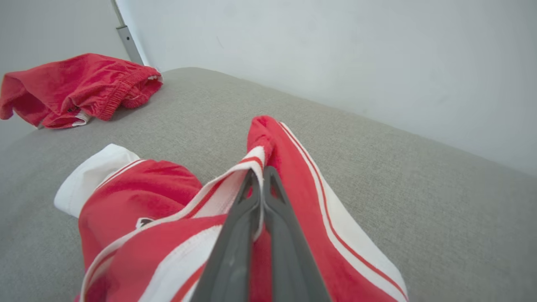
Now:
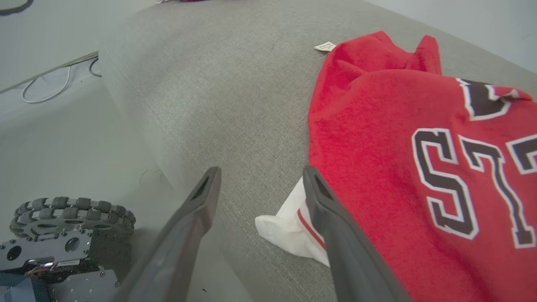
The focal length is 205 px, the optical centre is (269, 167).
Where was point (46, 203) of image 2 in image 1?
out of view
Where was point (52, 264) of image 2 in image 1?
out of view
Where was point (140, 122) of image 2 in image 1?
out of view
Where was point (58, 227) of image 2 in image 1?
out of view
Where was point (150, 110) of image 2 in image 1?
out of view
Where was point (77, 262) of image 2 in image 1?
out of view
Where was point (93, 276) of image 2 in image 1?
out of view
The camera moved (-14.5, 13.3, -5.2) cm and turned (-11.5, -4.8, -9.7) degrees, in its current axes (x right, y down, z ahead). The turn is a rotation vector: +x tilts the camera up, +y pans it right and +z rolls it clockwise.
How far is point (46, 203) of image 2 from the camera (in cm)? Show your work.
Same point in image 1: out of view, so can't triangulate
Estimated depth ≈ 33.0 cm
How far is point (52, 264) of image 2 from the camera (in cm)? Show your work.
Same point in image 1: out of view, so can't triangulate
Estimated depth ≈ 32.0 cm
